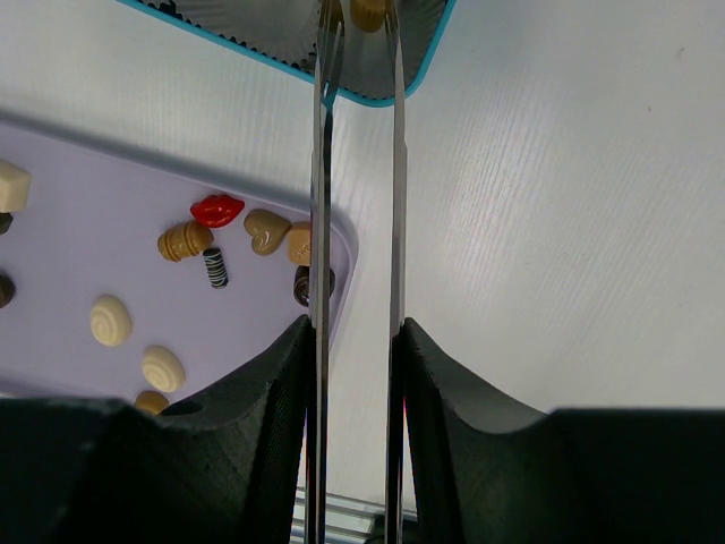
Q1. Of the cream square or the tan heart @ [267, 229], which one would someone be wrong to call the one on the right in this photo?
A1. The cream square

Q2. With sorted(objs, key=lambda o: o.x), would the cream square appear before or after a detection at the image's centre column?
A2. Before

Q3. From the wrist camera's view, which side of the tan heart faces toward the gripper: left or right?
A3. Right

